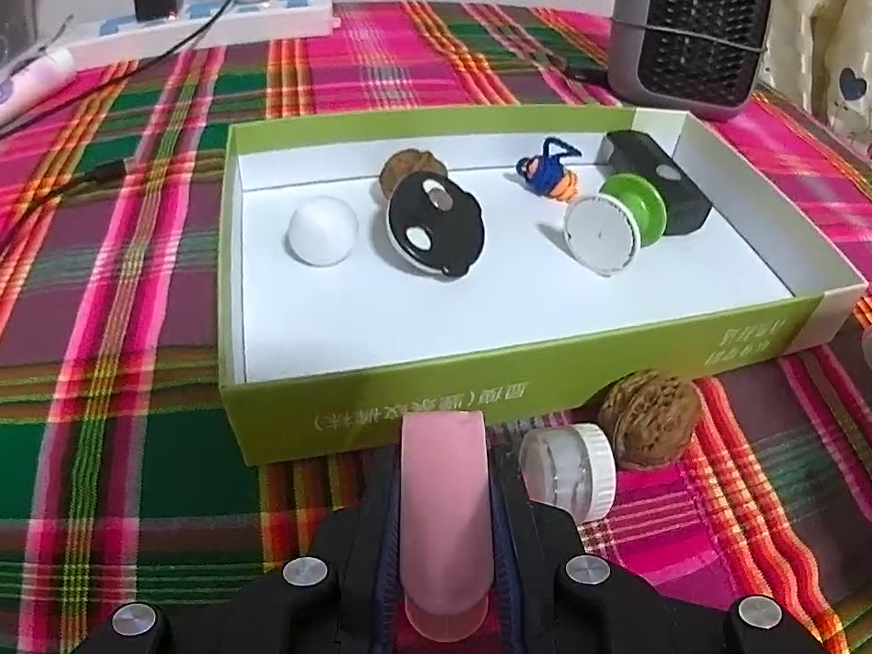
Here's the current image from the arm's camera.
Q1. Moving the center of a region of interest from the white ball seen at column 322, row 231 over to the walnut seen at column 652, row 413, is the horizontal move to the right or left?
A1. Right.

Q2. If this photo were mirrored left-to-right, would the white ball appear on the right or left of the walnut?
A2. Right.

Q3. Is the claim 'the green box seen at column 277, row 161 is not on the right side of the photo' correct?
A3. Yes.

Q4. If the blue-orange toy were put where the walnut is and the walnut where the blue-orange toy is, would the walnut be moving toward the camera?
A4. No.

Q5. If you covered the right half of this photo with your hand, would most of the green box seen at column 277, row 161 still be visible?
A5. Yes.

